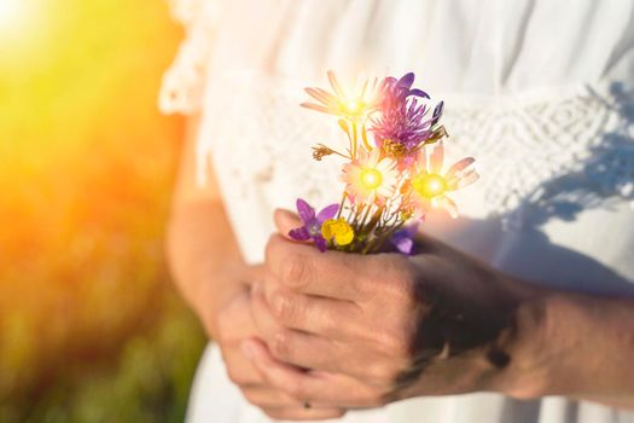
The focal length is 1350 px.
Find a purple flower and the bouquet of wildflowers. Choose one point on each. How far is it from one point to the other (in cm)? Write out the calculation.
Purple flower: pixel (403, 117), depth ≈ 52.6 cm
Bouquet of wildflowers: pixel (383, 168), depth ≈ 53.4 cm
Offset across the image ≈ 2.1 cm
Depth offset = 53.4 - 52.6 = 0.8 cm
Distance = √(offset across the image² + depth offset²) = √(2.1² + 0.8²) = 2.2 cm
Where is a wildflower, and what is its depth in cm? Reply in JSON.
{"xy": [345, 99], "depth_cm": 53.2}
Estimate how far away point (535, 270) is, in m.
0.761
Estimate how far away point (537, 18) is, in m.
0.733
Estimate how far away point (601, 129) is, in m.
0.729
